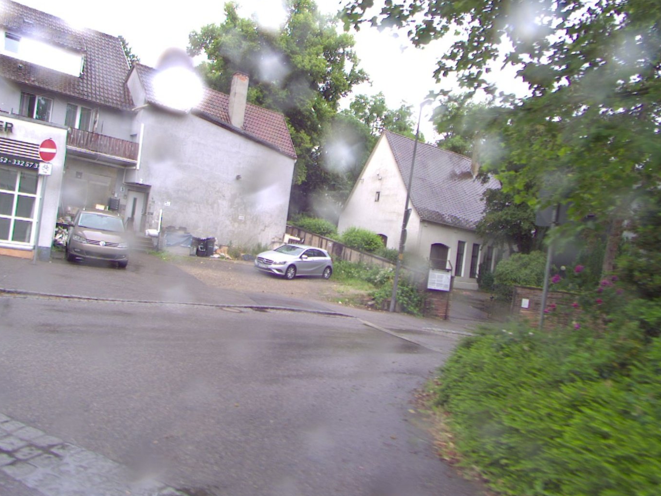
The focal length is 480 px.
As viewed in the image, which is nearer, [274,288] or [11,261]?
[11,261]

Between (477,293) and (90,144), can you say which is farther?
(477,293)

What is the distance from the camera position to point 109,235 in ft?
48.5

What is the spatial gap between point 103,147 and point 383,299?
15.4 metres

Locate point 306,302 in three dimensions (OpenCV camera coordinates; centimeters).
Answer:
(-82, 177, 1599)

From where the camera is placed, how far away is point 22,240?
13.4 metres

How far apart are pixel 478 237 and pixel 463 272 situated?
258 centimetres

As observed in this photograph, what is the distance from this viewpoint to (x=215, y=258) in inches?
991

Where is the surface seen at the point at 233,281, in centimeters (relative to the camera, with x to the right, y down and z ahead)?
(-356, 118, 1720)

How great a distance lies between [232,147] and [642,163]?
23.4m

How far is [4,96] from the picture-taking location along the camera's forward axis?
2106cm

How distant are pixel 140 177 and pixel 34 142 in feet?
35.7

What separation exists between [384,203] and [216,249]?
13276 mm

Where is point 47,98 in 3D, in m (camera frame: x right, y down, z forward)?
(-13.76, -7.00, 22.28)

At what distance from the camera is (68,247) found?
16489mm

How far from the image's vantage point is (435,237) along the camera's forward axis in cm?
3184

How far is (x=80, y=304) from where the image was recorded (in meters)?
8.44

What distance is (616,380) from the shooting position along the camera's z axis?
388 cm

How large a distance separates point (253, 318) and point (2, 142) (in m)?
9.20

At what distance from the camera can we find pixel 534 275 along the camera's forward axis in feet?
73.4

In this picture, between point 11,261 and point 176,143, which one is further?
point 176,143

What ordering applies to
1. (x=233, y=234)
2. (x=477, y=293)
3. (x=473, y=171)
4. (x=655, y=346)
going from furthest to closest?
1. (x=473, y=171)
2. (x=477, y=293)
3. (x=233, y=234)
4. (x=655, y=346)

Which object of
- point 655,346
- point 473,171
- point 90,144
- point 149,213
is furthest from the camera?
point 473,171
